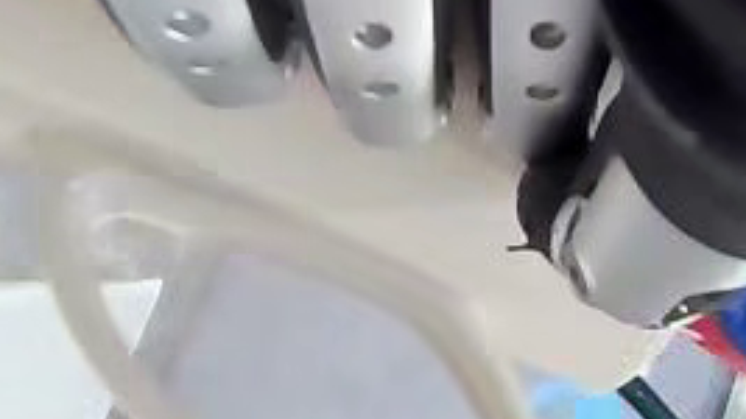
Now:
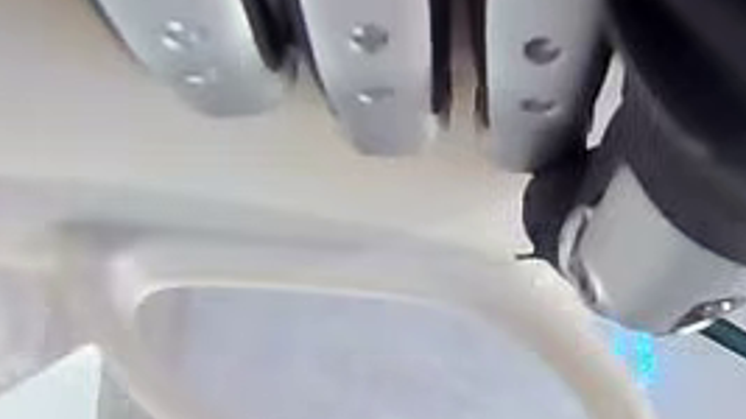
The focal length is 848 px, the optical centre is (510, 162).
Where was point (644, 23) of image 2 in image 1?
on the gripper
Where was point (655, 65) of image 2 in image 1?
on the gripper
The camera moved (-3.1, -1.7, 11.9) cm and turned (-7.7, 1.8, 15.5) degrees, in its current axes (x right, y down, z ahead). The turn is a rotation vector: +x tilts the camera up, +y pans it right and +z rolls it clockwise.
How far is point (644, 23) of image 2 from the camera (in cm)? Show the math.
Same point in image 1: it moves with the camera, so can't triangulate
Estimated depth ≈ 8.4 cm
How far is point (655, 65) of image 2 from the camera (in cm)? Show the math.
Same point in image 1: it moves with the camera, so can't triangulate
Estimated depth ≈ 8.4 cm
